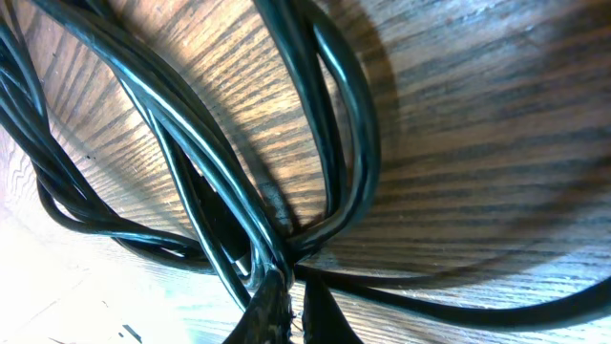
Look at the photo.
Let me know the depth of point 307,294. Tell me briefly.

75 millimeters or so.

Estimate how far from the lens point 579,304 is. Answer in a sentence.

It's roughly 57 millimeters from the lens.

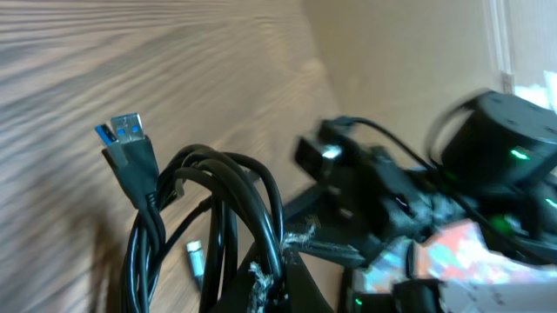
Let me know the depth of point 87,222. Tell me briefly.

170 millimeters or so.

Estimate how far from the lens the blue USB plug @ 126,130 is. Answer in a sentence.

It's roughly 124 millimeters from the lens.

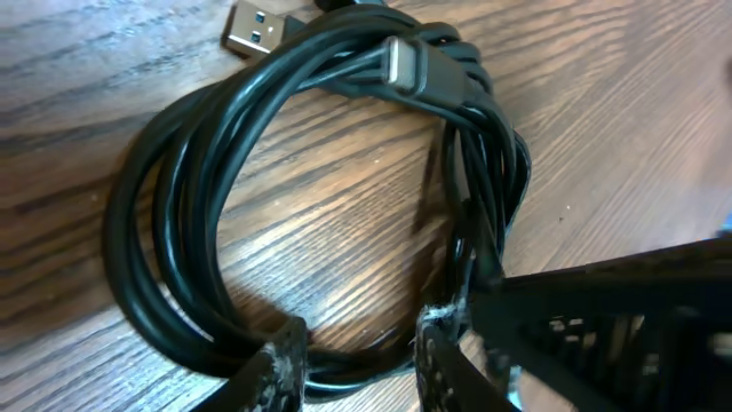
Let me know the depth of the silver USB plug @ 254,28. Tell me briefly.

101 millimeters or so.

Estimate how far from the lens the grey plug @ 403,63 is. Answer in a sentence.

It's roughly 105 millimeters from the lens.

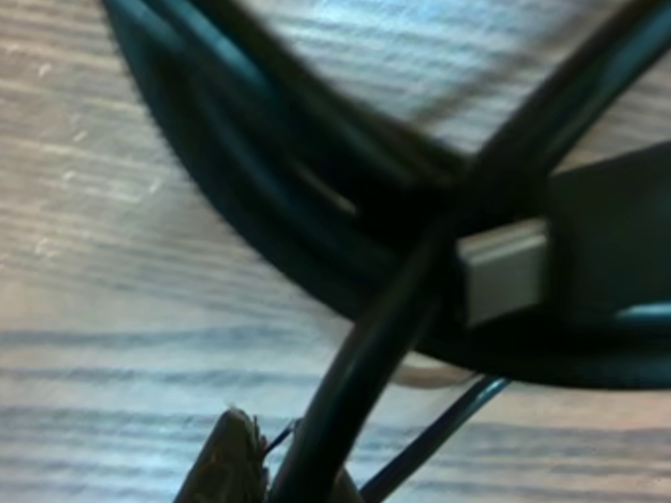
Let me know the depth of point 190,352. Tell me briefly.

163 millimeters or so.

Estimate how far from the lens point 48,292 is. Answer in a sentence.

It's roughly 160 millimeters from the lens.

